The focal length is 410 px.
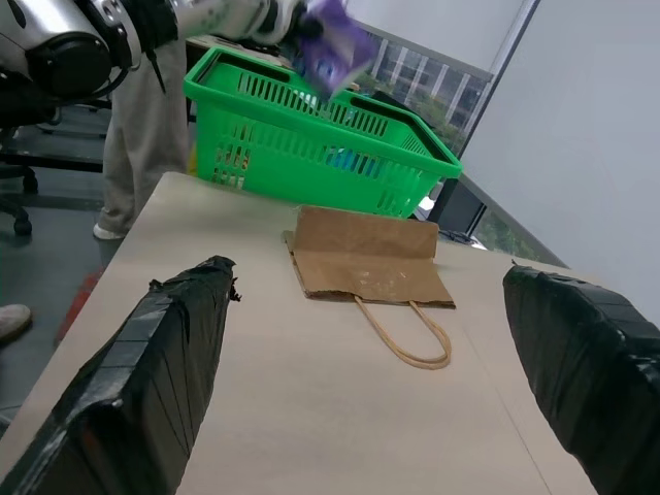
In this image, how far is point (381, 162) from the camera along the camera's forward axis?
1.762 feet

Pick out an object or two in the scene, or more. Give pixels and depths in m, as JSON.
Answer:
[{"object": "purple box", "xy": [336, 46], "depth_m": 0.432}]

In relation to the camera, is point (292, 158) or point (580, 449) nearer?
point (580, 449)

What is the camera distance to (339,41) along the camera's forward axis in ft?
1.409

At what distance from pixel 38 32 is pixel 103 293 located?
0.625 feet

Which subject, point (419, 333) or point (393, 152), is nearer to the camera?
point (419, 333)

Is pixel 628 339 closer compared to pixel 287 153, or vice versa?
pixel 628 339

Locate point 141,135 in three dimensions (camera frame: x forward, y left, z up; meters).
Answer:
(1.176, 0.533, 0.327)

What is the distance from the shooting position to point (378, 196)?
569 mm

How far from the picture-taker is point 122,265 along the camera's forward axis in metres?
0.365

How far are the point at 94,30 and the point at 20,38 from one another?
0.150 feet

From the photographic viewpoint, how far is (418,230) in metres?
0.491

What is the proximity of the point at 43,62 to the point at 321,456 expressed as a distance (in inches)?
12.65

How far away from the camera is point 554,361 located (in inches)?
3.11

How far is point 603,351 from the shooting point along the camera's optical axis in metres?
0.066

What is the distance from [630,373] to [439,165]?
1.662ft

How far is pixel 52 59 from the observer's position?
0.883 feet

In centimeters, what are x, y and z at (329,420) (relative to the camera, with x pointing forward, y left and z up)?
(28.9, -0.3, -12.3)
